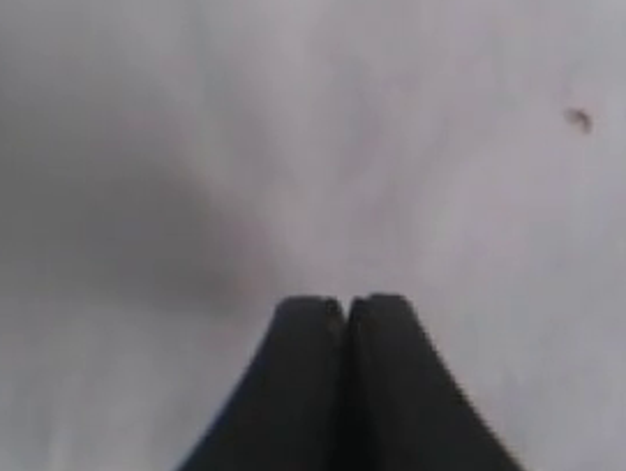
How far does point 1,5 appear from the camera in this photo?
16.0 cm

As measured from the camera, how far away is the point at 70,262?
6.42 inches

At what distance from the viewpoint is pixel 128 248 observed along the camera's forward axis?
0.16 metres

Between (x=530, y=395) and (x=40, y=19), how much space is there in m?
0.08

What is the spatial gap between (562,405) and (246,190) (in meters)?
0.05

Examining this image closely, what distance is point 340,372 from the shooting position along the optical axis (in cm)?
10.1

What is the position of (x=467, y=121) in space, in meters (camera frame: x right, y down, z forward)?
(0.021, -0.015, 0.150)

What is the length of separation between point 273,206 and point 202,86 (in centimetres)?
1.9

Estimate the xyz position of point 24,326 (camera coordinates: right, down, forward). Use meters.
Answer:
(-0.041, 0.012, 0.166)

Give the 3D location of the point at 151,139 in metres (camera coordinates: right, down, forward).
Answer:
(-0.022, -0.013, 0.158)

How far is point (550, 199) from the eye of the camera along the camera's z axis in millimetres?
150

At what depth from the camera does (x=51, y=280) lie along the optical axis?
164mm

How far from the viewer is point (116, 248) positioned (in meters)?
0.16

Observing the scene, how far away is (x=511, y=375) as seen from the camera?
0.15m

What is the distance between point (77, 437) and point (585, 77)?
0.281ft

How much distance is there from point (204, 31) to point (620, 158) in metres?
0.06

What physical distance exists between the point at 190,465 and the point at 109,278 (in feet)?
0.26

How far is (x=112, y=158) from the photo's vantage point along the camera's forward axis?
6.29 inches
